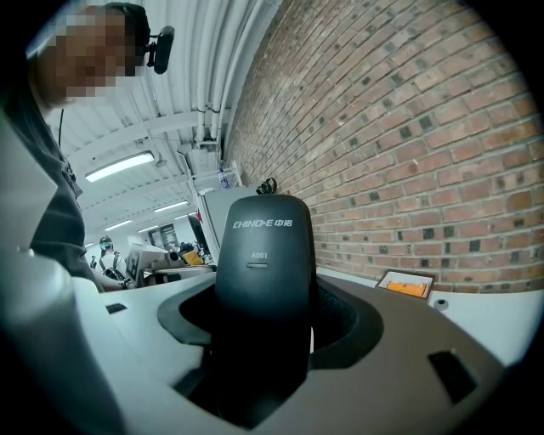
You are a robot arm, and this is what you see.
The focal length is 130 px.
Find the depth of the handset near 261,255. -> Approximately 84 millimeters.
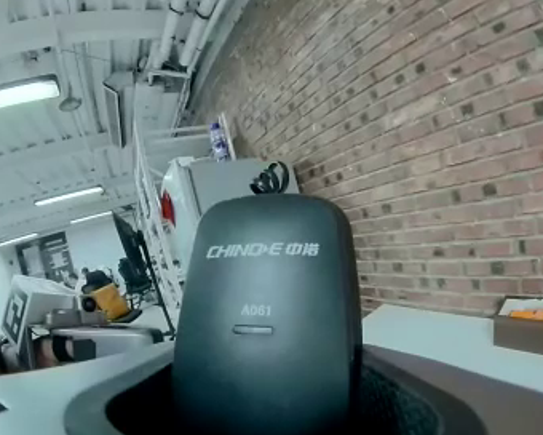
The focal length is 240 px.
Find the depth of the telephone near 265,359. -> Approximately 77 millimeters.
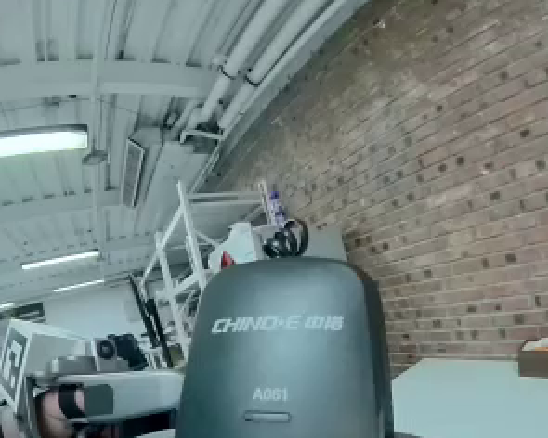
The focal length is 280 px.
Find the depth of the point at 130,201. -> Approximately 3120 millimeters.
